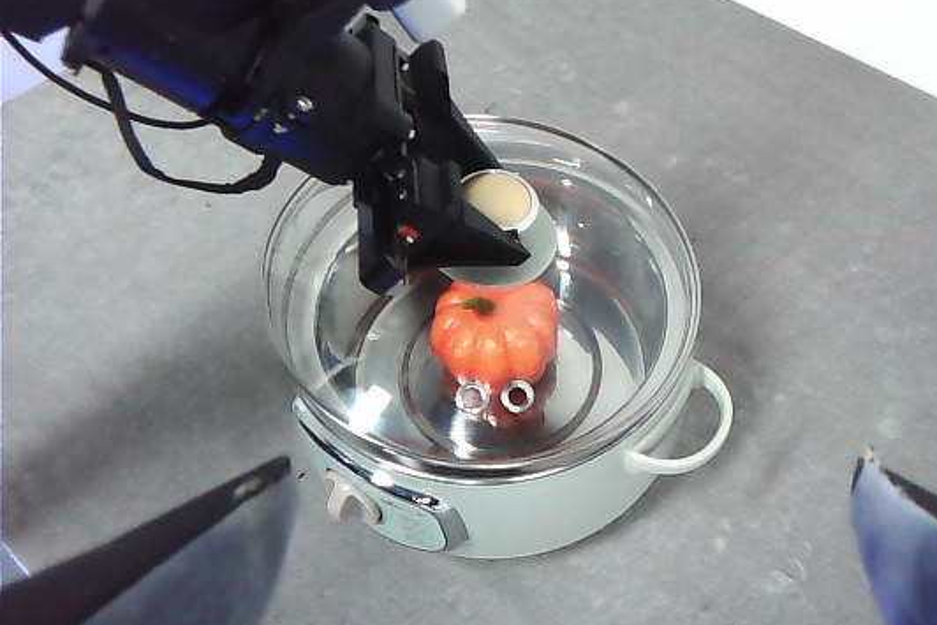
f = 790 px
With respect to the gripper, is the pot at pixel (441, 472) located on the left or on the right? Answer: Left.
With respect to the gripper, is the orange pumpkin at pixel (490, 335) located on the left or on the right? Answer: Left.
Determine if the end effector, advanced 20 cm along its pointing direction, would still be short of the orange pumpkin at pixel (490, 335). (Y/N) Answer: Y.
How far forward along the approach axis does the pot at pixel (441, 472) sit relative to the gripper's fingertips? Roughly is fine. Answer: ~23 cm.
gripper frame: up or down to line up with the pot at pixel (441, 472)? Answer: Down.
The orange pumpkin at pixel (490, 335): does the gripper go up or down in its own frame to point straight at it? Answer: Down.
